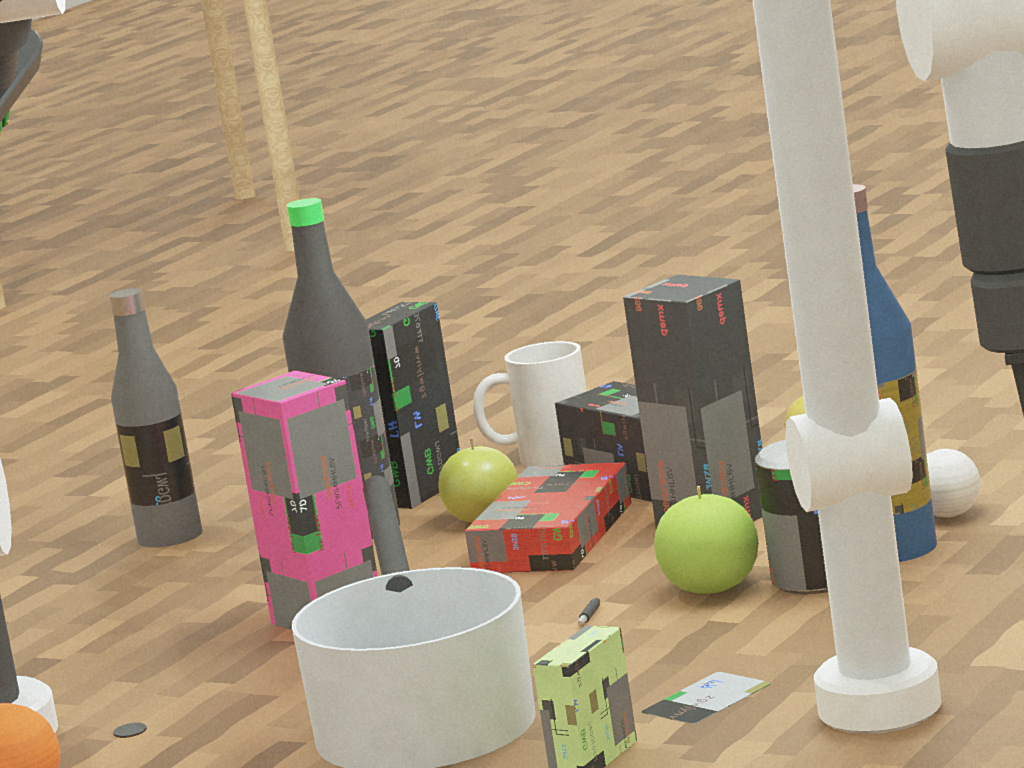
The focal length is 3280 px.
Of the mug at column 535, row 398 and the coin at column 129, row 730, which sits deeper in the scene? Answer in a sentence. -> The mug is further away.
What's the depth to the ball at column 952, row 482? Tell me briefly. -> 2.69 metres.
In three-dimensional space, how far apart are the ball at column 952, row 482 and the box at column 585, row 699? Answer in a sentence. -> The distance is about 0.53 metres.
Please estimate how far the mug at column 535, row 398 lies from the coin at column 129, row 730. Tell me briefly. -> Roughly 0.64 metres.
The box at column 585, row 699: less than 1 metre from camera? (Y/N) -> N
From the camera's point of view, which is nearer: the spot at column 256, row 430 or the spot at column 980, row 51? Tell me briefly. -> Should be the spot at column 980, row 51.
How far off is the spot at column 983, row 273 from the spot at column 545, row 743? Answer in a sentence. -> I get 0.67 metres.
